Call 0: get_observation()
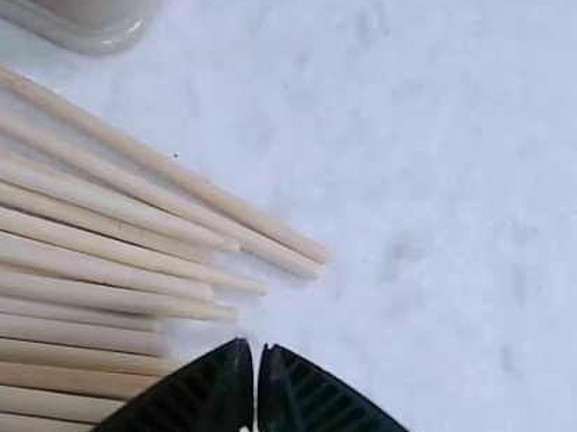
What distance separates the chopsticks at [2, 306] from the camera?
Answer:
163 mm, roughly.
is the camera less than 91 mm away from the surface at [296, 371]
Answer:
no
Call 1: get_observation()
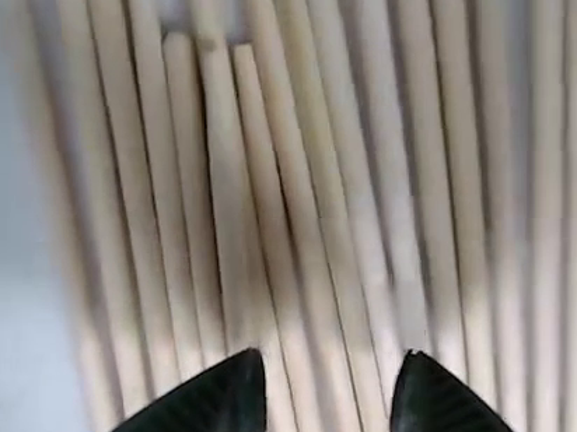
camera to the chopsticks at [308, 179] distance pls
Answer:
Close to 134 mm.
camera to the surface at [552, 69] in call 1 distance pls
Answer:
Estimated at 130 mm.
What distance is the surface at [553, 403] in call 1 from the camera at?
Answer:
150 mm.
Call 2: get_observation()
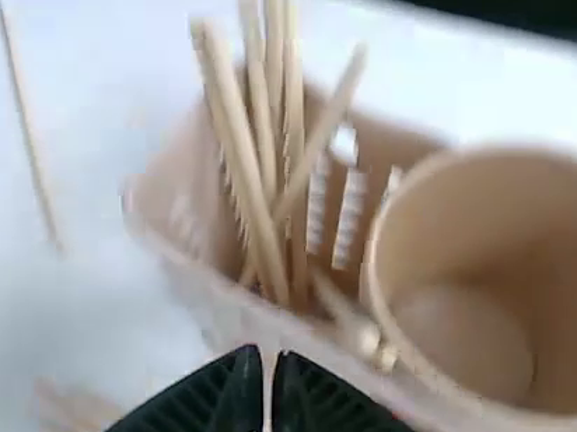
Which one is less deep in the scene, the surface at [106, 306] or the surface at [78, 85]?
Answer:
Going with the surface at [106, 306].
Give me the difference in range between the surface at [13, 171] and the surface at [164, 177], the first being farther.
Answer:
Approximately 172 mm.
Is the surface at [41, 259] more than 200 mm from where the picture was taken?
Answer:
yes
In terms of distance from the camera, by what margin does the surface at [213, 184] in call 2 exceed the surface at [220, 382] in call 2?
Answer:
by 113 mm
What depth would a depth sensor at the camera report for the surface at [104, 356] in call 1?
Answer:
Close to 142 mm.
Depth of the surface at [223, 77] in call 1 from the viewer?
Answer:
Close to 127 mm.
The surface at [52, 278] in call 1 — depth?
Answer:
It's 136 mm away.
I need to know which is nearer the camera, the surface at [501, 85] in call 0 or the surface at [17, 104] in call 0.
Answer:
the surface at [17, 104] in call 0
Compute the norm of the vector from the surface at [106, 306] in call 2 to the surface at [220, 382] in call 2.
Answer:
Approximately 231 mm.
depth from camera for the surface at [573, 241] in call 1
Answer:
About 139 mm from the camera.
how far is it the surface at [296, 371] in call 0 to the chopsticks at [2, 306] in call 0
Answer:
Looks like 86 mm.
